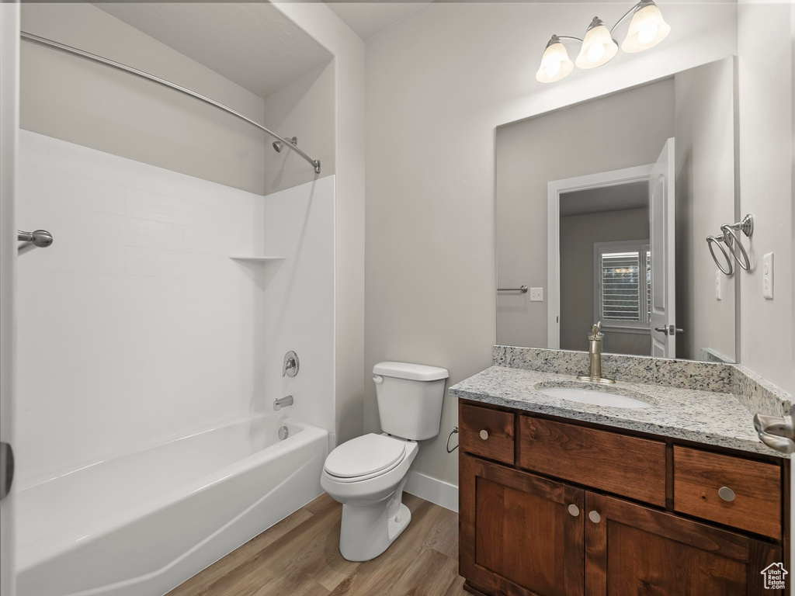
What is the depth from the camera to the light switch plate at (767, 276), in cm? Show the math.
Edge pixels: (768, 253), (767, 299)
Physical size across the view ≈ 13.2 cm
Size in pixels = √((768 - 767)² + (299 - 253)²) = 46 px
Focal length ≈ 360 px
Distance from the camera = focal length × physical size / size in pixels = 360 × 13.2 / 46 = 103.3 cm
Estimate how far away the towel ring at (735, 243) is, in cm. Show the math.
Edge pixels: (734, 225), (746, 272)
Physical size across the view ≈ 16.2 cm
Size in pixels = √((746 - 734)² + (272 - 225)²) = 49 px
Distance from the camera = focal length × physical size / size in pixels = 360 × 16.2 / 49 = 119.0 cm
